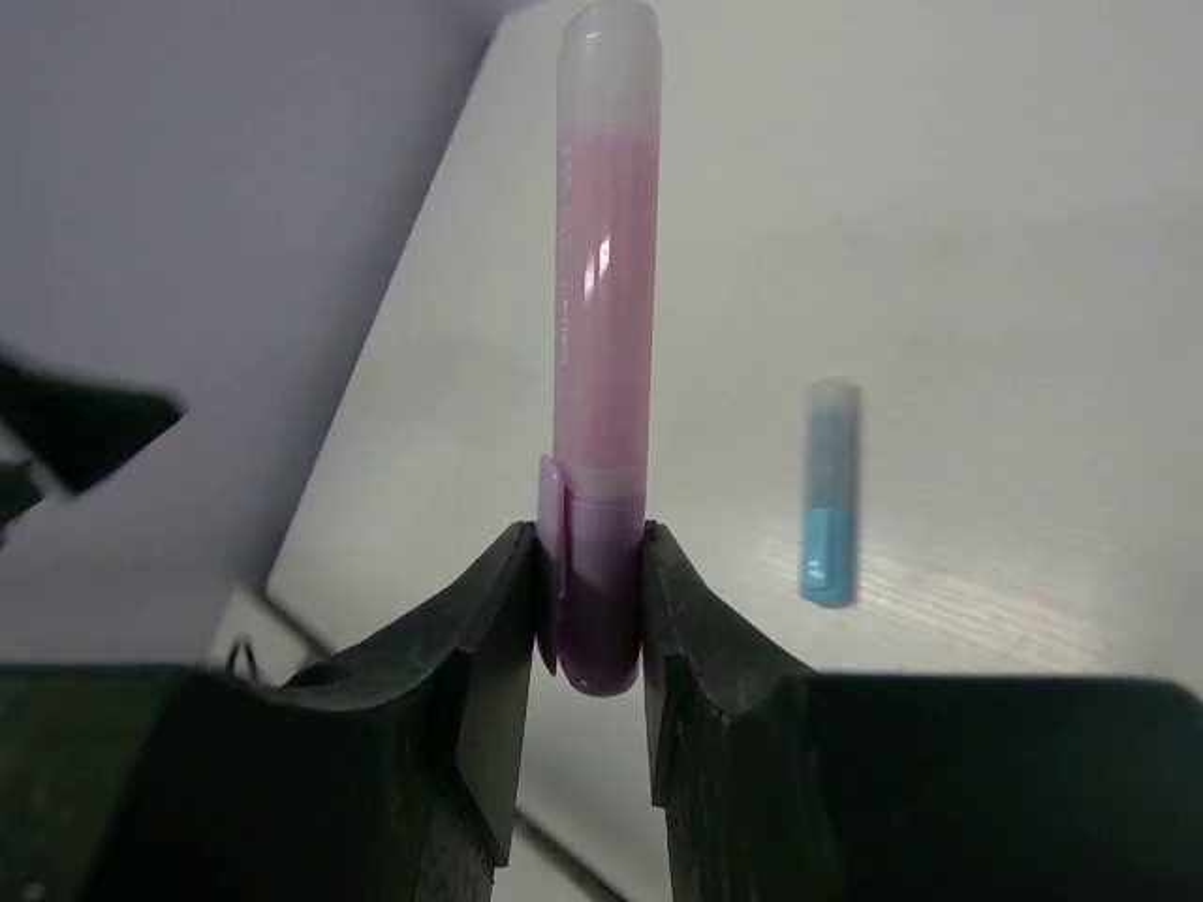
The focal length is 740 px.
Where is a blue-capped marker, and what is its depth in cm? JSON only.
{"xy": [833, 399], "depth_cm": 39.6}
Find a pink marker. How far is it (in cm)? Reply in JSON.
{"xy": [608, 104], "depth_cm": 11.2}
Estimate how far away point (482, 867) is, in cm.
9.1
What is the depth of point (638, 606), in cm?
13.5
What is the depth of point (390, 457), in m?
0.687
